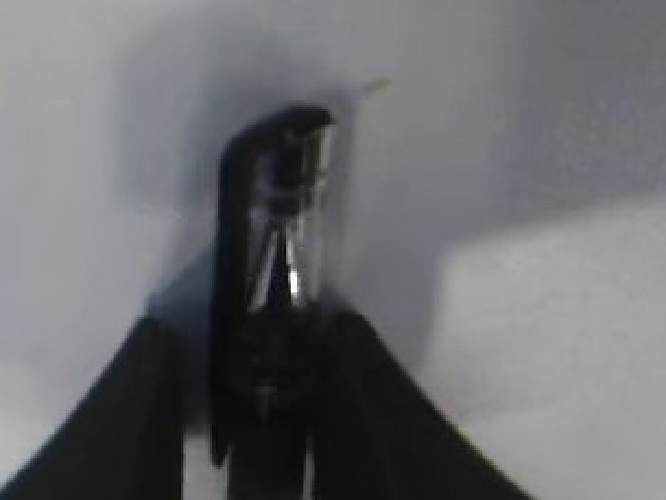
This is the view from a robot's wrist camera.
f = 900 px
Operator: Would point (377, 390) be more than 0.05 m from the camera in this shot?
(1) Yes
(2) No
Robot: 1
Operator: How far into the scene is point (648, 0), counting from the camera?
(1) 0.10 m
(2) 0.03 m
(3) 0.06 m
(4) 0.02 m
Robot: 1
Operator: From where this photo was taken, how far away is point (504, 257)?
(1) 1.04 m
(2) 0.24 m
(3) 0.12 m
(4) 0.50 m
Robot: 3
Operator: Quick one: depth of point (242, 165)?
(1) 0.23 m
(2) 0.34 m
(3) 0.11 m
(4) 0.16 m
Robot: 3
Operator: how far away is point (13, 209) from the camera in this shot
(1) 0.11 m
(2) 0.18 m
Robot: 1
